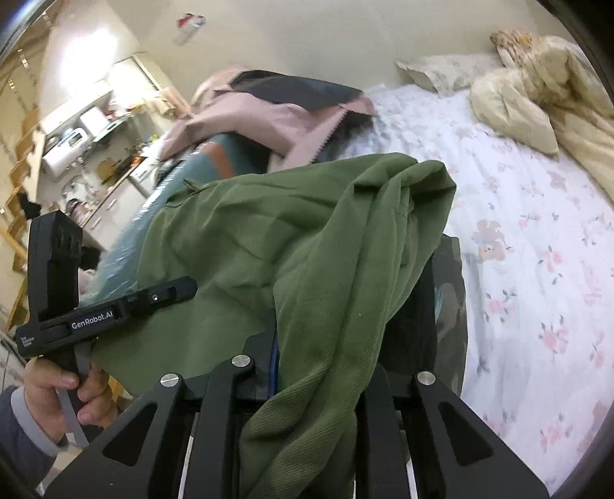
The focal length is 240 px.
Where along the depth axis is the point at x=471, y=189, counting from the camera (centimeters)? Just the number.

31

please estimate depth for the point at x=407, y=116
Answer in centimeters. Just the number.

59

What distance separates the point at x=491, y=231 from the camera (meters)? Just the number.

0.25

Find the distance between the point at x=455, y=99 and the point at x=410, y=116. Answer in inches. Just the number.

8

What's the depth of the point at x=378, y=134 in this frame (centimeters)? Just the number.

59

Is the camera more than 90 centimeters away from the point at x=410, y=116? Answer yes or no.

No

